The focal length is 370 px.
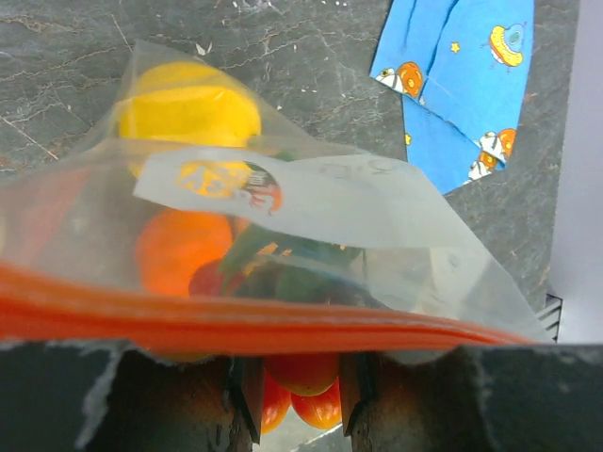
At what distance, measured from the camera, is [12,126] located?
208 millimetres

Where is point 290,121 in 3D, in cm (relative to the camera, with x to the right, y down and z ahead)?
(-1.3, -8.4, 29.7)

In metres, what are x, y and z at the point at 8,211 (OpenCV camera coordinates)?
(-0.169, -0.008, 0.206)

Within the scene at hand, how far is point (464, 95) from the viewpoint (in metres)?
0.39

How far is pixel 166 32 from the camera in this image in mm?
239

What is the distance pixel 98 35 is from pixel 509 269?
53.9cm

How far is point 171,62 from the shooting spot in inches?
9.37

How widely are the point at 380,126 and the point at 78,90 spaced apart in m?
0.24

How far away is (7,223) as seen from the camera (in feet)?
0.67

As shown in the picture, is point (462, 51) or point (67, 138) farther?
point (462, 51)

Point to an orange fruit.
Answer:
(179,250)

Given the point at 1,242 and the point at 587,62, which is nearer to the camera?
the point at 1,242

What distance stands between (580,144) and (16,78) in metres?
0.65

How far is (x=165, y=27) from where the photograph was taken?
23.8 cm

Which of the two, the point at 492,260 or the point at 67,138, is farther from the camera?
the point at 492,260

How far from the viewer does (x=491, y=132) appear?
0.42 m

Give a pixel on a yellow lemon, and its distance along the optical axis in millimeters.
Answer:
(188, 108), 213 millimeters

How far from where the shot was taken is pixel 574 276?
22.96 inches
